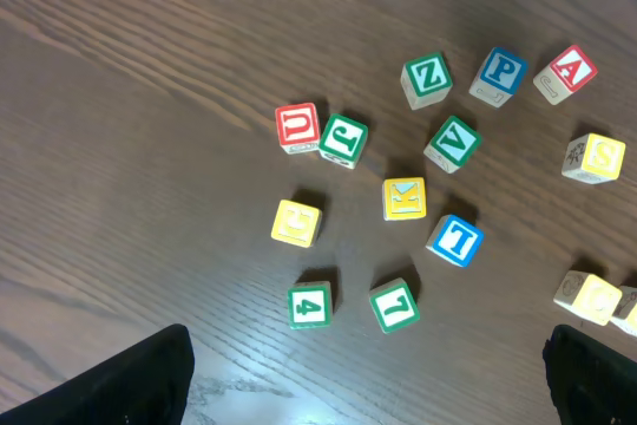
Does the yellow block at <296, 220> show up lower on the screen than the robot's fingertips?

no

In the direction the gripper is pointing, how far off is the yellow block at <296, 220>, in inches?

~7.2 in

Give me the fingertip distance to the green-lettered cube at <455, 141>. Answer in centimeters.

~22.6 cm

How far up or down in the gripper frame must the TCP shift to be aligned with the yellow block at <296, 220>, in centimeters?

down: 5.8 cm

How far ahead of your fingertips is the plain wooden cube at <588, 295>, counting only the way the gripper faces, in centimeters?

~16.0 cm

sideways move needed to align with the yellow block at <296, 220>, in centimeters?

left: 5.1 cm

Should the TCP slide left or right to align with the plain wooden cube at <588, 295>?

right

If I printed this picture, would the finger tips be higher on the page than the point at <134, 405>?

yes

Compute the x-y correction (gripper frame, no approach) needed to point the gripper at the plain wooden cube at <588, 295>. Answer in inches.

right: 6.6 in, then down: 4.3 in

